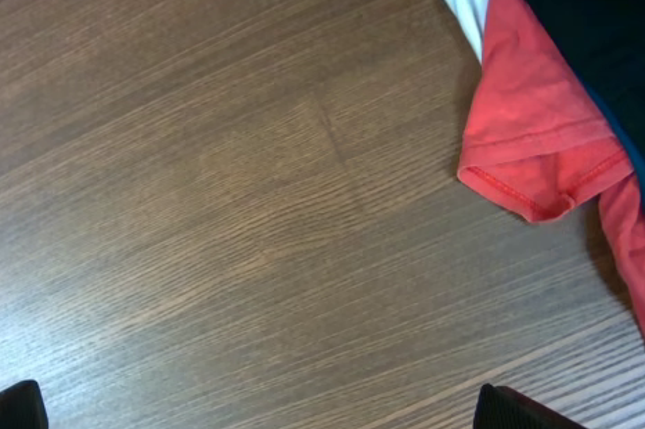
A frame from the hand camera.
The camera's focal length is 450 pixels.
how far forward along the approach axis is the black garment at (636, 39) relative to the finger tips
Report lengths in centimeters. About 23.2 centimeters
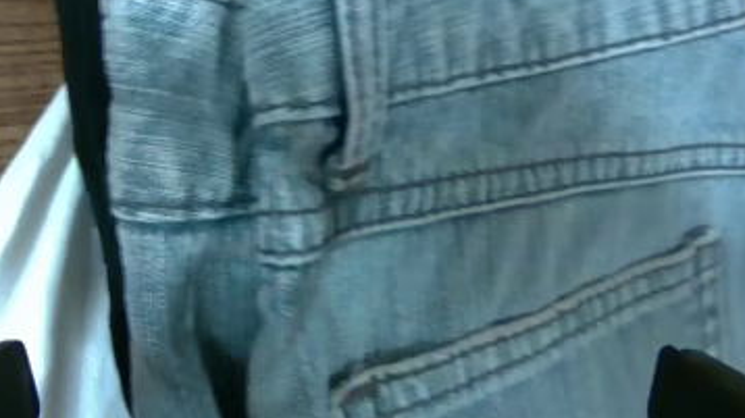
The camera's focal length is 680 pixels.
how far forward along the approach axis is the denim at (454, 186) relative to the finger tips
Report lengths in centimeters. About 5.9 centimeters
